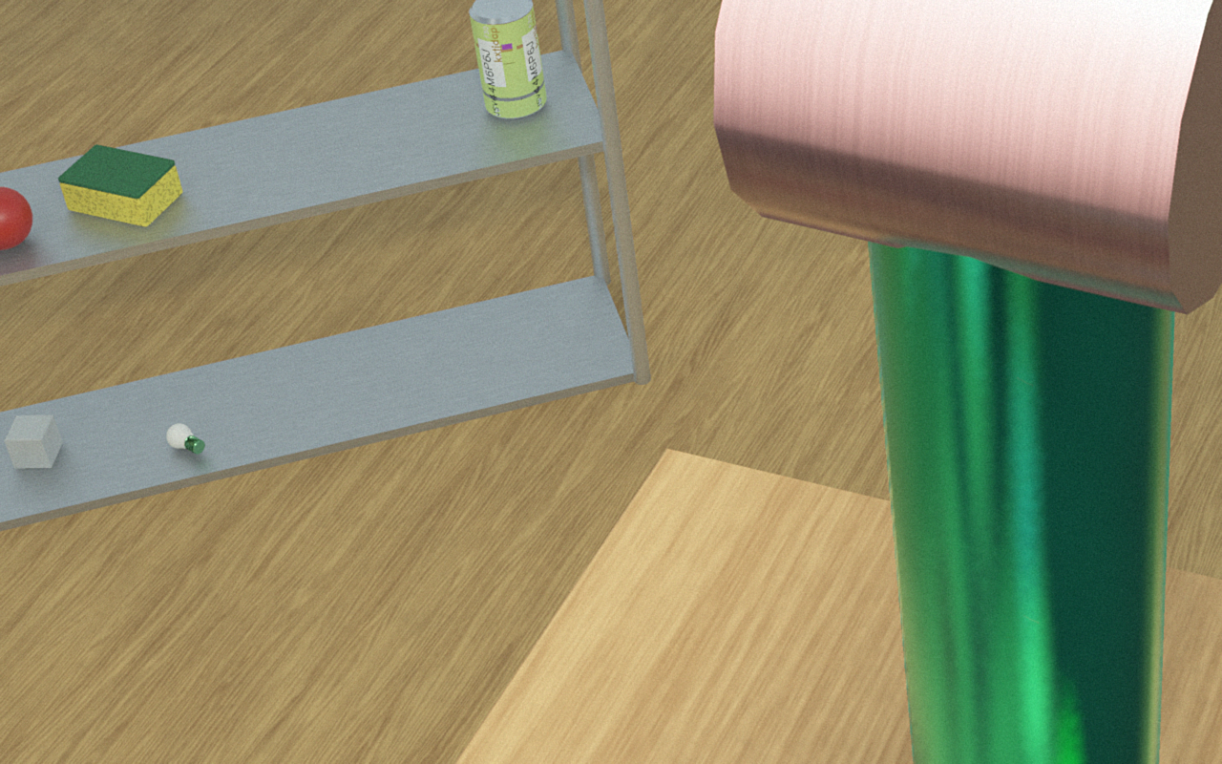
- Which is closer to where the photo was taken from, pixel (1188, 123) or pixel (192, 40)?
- Pretty sure it's pixel (1188, 123).
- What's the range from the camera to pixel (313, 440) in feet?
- Maybe 8.0 feet.
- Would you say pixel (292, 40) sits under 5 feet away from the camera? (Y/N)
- N
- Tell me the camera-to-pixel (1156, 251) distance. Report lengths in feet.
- Somewhere near 1.5 feet.
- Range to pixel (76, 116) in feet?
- Estimated at 10.1 feet.
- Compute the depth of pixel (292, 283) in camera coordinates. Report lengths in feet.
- 8.9 feet or so.
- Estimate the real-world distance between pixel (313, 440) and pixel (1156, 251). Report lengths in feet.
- About 6.7 feet apart.
